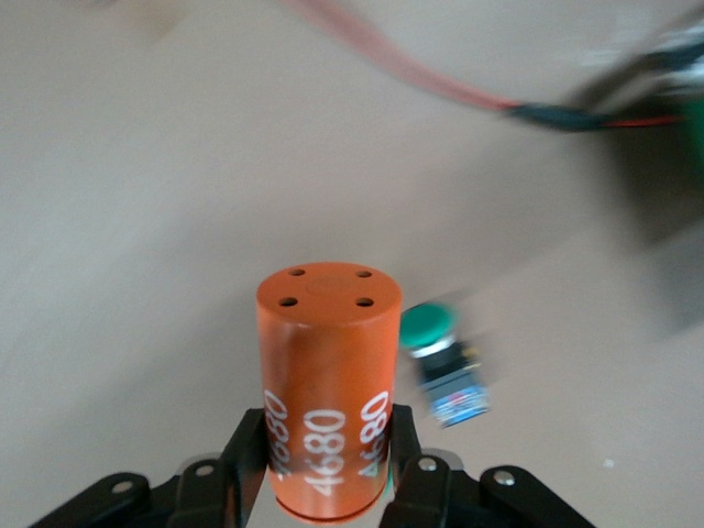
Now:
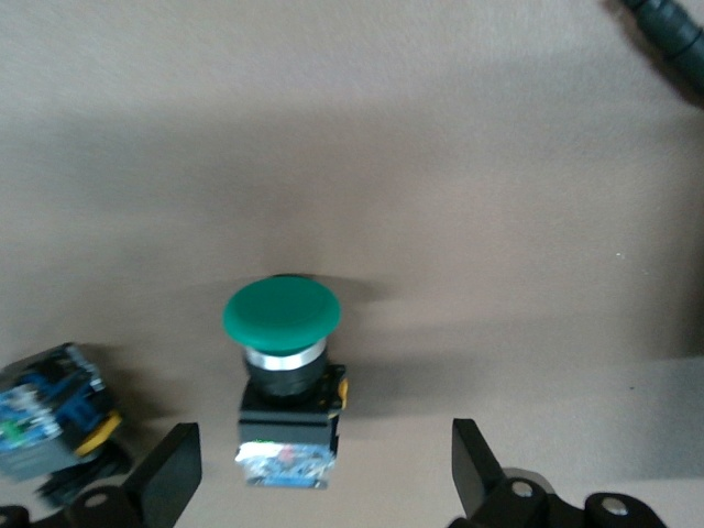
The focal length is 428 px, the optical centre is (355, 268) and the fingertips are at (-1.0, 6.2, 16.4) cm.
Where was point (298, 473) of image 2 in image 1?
[468, 408]
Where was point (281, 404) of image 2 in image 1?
[440, 372]
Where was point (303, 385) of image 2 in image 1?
[446, 357]
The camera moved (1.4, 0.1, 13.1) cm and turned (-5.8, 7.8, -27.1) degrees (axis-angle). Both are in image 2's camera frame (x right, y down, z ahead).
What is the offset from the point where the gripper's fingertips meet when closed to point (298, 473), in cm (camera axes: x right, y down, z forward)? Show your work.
Same point in image 1: (468, 408)
Lens distortion: small
With the camera's turn undone = (468, 408) rotated by (5.8, -7.8, 27.1) degrees = (345, 382)
Parallax in y = 382 - 473 = -91 px
Pixels from centre = 382 - 268 = 114 px
Depth = (focal length * move down - pixels from centre * move ahead) / parallax = (428 * 0.1 - 114 * 13.1) / (-91) = (42.8 - 1493.4) / (-91) = -1450.6 / (-91) = 15.9 cm
Right of the camera = (x - centre x) * depth / focal length = (298 - 355) * 15.9 / 428 = -2.1 cm
Down from the camera = (y - centre y) * depth / focal length = (473 - 268) * 15.9 / 428 = 7.6 cm
Offset = (right, down, depth) - fingertips = (-2.1, 7.6, 15.9) - (-1.0, 6.2, 16.4) = (-1.1, 1.4, -0.5) cm
Would the fingertips close on that exact spot? maybe
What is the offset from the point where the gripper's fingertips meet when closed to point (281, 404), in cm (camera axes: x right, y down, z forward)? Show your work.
Same point in image 1: (440, 372)
Lens distortion: small
With the camera's turn undone = (440, 372) rotated by (5.8, -7.8, 27.1) degrees = (337, 341)
Parallax in y = 341 - 404 = -63 px
Pixels from centre = 341 - 268 = 73 px
Depth = (focal length * move down - pixels from centre * move ahead) / parallax = (428 * 0.1 - 73 * 13.1) / (-63) = (42.8 - 956.3) / (-63) = -913.5 / (-63) = 14.5 cm
Right of the camera = (x - centre x) * depth / focal length = (281 - 355) * 14.5 / 428 = -2.5 cm
Down from the camera = (y - centre y) * depth / focal length = (404 - 268) * 14.5 / 428 = 4.6 cm
Offset = (right, down, depth) - fingertips = (-2.5, 4.6, 14.5) - (-1.0, 6.2, 16.4) = (-1.5, -1.6, -1.9) cm
Would the fingertips close on that exact spot? maybe
